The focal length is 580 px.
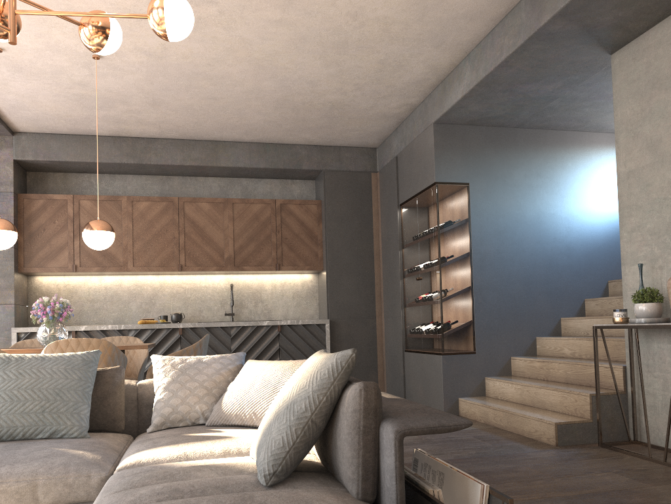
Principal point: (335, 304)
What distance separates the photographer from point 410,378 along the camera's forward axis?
20.3 feet

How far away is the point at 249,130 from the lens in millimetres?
6391

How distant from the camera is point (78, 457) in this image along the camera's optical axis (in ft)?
7.69

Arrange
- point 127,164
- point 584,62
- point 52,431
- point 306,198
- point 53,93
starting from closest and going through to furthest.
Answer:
point 52,431 → point 584,62 → point 53,93 → point 127,164 → point 306,198

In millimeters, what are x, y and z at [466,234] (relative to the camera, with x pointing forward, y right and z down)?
(5504, 1250, -670)

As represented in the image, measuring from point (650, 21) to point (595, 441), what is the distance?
2789mm

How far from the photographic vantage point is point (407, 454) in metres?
3.84

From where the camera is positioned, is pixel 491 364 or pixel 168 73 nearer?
pixel 168 73

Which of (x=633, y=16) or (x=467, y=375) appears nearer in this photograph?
(x=633, y=16)

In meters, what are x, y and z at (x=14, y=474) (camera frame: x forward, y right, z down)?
(2.19, -1.21, 0.64)

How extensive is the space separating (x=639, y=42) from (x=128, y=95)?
424 centimetres

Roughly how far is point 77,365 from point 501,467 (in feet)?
7.92

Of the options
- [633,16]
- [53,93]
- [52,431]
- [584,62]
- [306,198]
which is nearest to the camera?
[52,431]

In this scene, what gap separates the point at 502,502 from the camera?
168cm

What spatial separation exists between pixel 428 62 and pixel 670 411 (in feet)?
10.7

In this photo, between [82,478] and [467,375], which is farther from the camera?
[467,375]

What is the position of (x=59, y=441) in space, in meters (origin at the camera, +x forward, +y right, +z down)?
(2.58, -1.23, 0.61)

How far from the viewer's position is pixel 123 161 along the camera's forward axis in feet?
21.2

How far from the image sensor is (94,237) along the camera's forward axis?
442cm

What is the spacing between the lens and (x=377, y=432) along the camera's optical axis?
1721 mm

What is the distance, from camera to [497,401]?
505 centimetres

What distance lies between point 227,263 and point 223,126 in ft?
5.06

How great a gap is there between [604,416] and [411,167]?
3.16 m
